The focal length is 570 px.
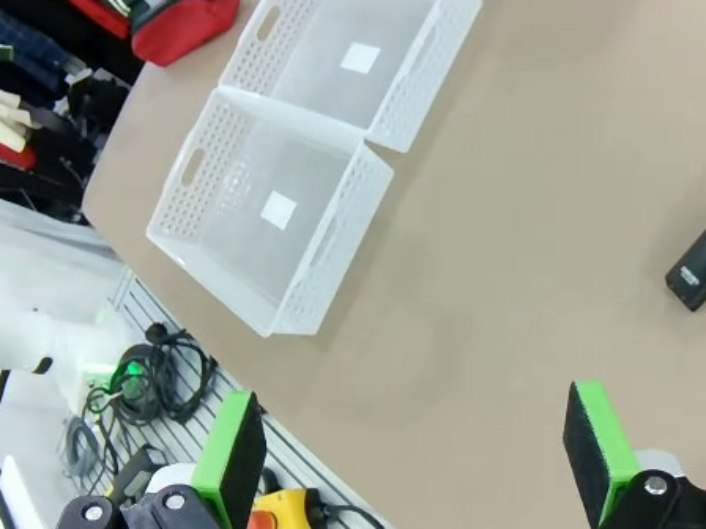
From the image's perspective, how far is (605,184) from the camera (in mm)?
446

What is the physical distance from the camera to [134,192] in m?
0.92

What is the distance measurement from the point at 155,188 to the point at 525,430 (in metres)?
0.68

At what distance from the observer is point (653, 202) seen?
0.42m

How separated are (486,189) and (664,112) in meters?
0.18

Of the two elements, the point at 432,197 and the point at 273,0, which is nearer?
the point at 432,197

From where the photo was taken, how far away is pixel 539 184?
48.5 cm

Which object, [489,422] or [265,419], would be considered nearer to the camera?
[489,422]

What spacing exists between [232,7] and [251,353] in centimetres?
55.6

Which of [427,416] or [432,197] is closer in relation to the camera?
[427,416]

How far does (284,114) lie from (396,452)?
15.10 inches

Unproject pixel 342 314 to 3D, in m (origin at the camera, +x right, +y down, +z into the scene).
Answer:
(-0.011, 0.051, 0.586)

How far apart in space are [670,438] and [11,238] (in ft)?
7.05

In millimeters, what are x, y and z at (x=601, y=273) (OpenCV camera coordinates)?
(200, 8, 433)

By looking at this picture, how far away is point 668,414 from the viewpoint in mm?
374

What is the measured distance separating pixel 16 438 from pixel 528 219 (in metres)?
2.08

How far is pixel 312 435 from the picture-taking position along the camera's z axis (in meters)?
0.57

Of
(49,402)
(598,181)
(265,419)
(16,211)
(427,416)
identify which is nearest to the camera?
(598,181)

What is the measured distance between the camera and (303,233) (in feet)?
2.11

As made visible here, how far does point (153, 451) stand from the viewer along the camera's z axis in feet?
3.02

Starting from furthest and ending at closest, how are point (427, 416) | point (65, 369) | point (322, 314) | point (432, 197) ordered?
point (65, 369) > point (322, 314) > point (432, 197) > point (427, 416)

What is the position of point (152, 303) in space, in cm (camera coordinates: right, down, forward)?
(-38.6, 7.6, 105.3)

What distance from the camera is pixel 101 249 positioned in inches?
93.34
